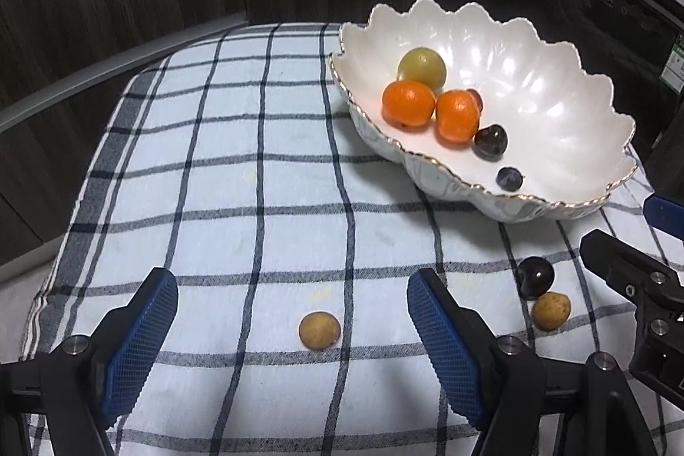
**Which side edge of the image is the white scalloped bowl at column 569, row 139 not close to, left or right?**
Left.

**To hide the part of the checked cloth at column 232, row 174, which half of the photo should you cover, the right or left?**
Left.

